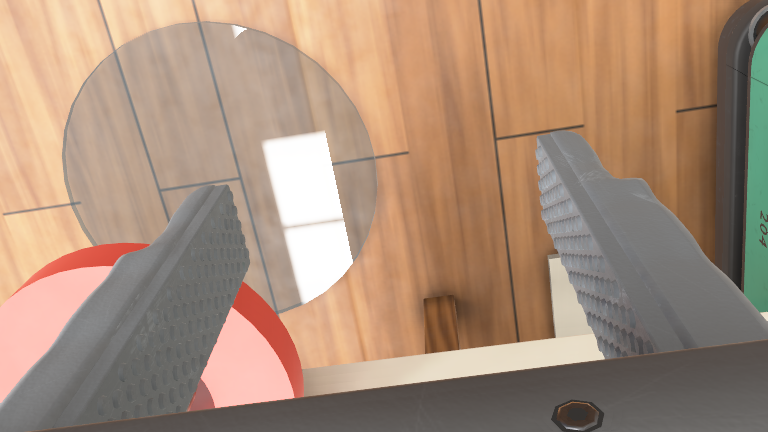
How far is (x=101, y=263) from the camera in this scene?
0.786 feet

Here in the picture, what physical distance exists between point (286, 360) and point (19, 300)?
0.310 ft

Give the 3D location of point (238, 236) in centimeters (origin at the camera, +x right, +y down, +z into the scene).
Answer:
(-3.8, 0.5, 18.4)

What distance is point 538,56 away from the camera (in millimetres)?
991

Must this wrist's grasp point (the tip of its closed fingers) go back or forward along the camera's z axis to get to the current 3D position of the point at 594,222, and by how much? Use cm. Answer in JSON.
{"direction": "back", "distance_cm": 5.8}

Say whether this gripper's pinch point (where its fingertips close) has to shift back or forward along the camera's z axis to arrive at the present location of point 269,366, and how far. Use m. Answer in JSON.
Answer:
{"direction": "forward", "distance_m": 0.066}

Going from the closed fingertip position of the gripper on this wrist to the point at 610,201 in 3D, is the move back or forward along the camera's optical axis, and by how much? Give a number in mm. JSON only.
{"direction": "back", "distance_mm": 53}

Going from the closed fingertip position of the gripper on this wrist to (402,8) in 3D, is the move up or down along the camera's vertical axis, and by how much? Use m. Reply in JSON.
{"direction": "up", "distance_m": 0.282}

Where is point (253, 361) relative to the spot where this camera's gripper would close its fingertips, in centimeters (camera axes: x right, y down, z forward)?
(-4.7, 5.5, 6.5)

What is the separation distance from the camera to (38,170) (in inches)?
42.83

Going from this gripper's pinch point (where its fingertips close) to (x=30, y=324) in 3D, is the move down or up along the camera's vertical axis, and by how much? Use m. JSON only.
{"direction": "down", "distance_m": 0.042}

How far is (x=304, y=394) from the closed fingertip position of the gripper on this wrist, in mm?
146

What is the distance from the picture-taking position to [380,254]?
112.5 centimetres

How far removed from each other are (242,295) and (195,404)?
0.200ft

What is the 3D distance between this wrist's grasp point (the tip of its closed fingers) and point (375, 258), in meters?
0.945

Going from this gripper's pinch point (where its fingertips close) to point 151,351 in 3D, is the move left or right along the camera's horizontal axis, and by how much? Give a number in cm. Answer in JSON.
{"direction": "left", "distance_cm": 4.2}

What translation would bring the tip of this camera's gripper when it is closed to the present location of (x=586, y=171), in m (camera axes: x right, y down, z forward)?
(0.042, -0.006, -0.038)

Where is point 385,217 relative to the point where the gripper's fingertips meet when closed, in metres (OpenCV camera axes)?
(0.002, 0.006, 0.913)

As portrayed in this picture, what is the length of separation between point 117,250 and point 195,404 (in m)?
0.074

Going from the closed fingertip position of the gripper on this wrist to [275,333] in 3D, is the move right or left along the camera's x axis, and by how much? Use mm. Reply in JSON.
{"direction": "left", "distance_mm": 40}
